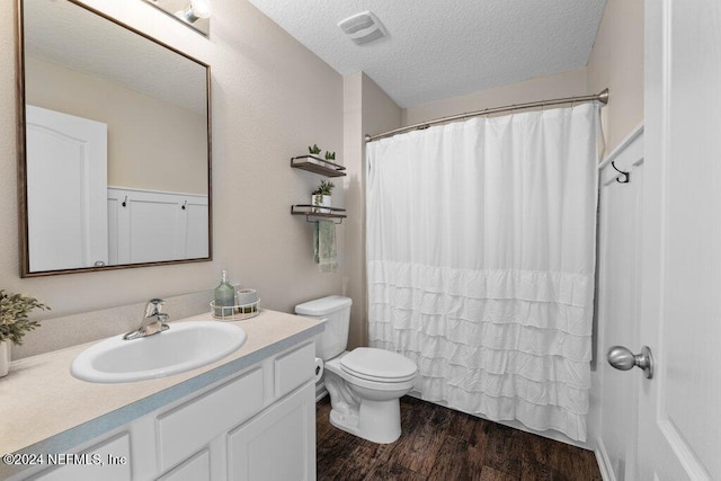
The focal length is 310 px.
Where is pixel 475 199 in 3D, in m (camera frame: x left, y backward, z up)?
(-0.73, -1.98, 0.26)

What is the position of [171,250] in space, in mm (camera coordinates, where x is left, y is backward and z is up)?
(829, -1375, -45)

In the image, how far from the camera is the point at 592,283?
169 centimetres

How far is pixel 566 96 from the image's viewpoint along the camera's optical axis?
2396 millimetres

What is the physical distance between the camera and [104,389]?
782mm

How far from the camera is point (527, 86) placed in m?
2.52

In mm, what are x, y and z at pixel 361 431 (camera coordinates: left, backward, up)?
(-3, -1860, -1138)

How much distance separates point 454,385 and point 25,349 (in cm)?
209

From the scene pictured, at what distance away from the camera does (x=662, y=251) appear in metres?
0.61

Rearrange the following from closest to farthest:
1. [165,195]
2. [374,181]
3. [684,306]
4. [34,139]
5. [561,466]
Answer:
[684,306]
[34,139]
[165,195]
[561,466]
[374,181]

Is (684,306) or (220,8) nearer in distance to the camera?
(684,306)

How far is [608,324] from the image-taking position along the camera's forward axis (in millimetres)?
1553

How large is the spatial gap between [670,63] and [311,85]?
6.48 feet

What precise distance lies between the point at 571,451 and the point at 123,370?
222 cm

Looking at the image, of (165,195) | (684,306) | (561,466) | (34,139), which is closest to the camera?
(684,306)

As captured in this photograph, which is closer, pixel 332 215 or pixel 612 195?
pixel 612 195

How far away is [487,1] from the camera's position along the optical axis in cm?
167

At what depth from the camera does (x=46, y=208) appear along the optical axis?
3.38ft

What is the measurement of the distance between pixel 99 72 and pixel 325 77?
145cm

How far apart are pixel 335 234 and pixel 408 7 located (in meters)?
1.40

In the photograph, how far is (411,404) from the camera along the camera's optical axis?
2205 mm

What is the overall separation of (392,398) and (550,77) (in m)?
2.59

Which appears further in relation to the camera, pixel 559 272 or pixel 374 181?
pixel 374 181
